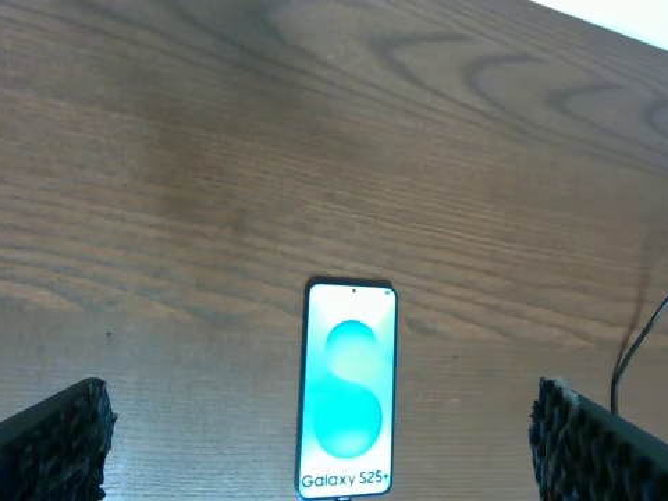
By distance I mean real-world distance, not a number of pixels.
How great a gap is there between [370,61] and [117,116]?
0.212 meters

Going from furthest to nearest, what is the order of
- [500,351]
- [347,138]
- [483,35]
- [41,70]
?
[483,35]
[500,351]
[347,138]
[41,70]

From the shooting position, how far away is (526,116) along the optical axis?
1.461 feet

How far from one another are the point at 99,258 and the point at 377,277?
0.205 meters

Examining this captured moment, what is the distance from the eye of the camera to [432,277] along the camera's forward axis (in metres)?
0.386

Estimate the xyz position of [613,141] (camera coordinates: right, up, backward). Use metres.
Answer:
(0.299, 0.117, -0.483)

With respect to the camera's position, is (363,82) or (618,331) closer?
(363,82)

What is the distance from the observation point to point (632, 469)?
7.1 centimetres

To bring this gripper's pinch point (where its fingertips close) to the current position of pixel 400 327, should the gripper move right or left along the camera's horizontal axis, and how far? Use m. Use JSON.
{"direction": "right", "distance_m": 0.055}

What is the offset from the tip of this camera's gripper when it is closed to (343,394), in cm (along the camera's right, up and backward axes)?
(0.8, -7.4, -24.3)

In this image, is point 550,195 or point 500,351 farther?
point 550,195

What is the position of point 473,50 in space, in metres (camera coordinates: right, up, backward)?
(0.134, 0.192, -0.433)

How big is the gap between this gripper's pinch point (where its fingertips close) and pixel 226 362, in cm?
24.2

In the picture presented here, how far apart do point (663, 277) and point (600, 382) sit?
0.144 metres

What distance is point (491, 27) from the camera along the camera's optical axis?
0.445m

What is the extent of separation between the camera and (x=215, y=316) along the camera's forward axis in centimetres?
32.3

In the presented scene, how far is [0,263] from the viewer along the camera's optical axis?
283mm

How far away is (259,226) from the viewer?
342mm

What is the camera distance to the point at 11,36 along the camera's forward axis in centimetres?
30.1

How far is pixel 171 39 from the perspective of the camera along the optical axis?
1.105 feet

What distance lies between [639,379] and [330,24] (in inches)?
17.76

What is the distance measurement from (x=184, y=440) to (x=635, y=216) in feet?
1.594

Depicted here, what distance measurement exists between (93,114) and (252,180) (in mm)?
118

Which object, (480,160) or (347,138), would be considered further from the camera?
(480,160)

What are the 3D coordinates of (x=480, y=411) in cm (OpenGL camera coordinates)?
(12.5, -13.7, -38.6)

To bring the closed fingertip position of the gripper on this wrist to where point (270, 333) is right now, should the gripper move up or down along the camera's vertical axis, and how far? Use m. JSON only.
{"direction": "down", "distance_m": 0.027}

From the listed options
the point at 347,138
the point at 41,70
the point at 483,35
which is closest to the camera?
the point at 41,70
